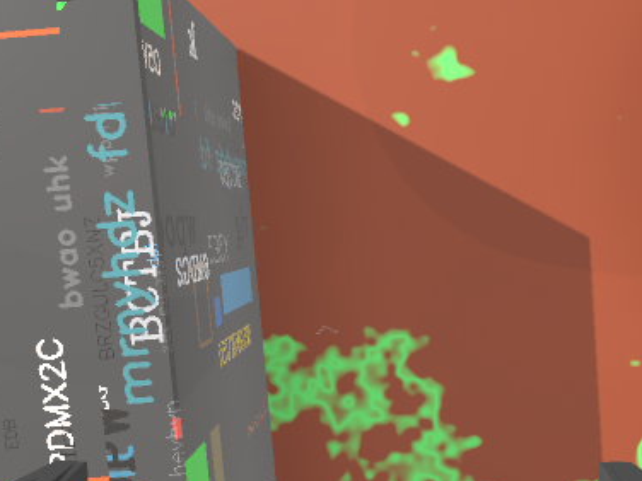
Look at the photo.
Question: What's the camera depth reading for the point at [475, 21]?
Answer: roughly 26.3 cm

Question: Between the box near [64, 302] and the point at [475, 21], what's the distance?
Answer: roughly 15.2 cm

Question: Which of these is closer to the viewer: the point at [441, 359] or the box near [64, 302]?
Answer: the box near [64, 302]

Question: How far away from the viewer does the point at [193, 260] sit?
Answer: roughly 19.8 cm

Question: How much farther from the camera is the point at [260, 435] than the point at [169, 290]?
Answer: roughly 7.7 cm

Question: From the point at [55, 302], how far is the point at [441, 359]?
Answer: roughly 12.9 cm

